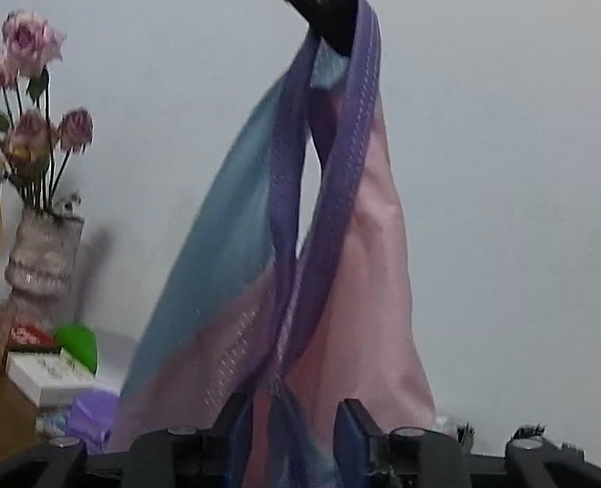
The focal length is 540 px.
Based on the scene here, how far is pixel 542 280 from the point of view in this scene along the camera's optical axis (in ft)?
2.048

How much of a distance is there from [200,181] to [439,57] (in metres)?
0.437

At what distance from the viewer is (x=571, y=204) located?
0.618 meters

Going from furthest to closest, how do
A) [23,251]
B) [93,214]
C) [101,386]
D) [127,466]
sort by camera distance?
[93,214] > [23,251] > [101,386] > [127,466]

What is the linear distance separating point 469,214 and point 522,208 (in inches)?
2.79

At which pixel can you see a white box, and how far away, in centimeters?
(47, 376), 67.6 centimeters

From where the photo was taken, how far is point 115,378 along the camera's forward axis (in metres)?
0.580

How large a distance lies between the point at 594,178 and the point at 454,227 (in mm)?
199

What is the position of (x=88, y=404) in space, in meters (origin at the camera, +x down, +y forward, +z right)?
(0.178, 0.549, -0.239)

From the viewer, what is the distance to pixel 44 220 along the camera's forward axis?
34.16 inches

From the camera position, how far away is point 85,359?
77.7cm

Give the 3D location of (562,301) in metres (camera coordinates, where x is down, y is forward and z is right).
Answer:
(0.068, 0.607, 0.326)

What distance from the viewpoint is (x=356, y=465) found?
0.099 m

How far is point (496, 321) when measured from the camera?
0.644 metres

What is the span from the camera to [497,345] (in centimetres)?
63.8

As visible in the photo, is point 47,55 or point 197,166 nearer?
point 47,55

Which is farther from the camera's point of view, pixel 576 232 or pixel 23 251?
pixel 23 251

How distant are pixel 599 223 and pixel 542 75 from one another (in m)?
0.217
